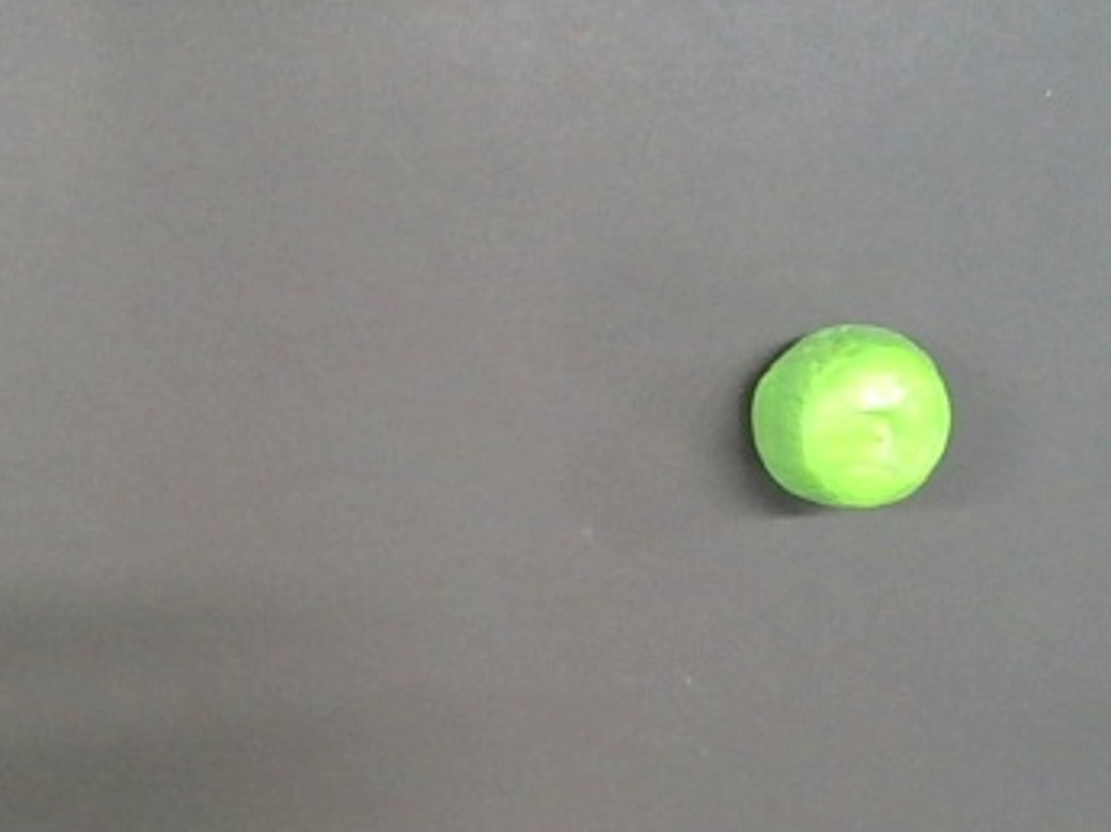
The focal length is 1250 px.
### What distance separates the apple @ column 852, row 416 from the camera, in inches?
18

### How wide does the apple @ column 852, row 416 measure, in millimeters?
77

